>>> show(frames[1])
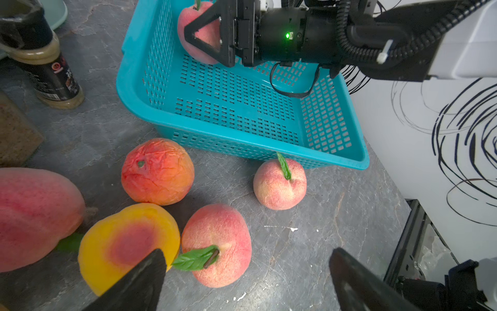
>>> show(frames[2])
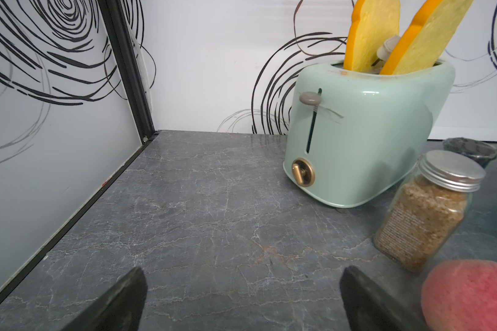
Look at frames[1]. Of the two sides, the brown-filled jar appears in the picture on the left.
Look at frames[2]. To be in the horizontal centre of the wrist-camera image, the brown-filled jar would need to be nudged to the left.
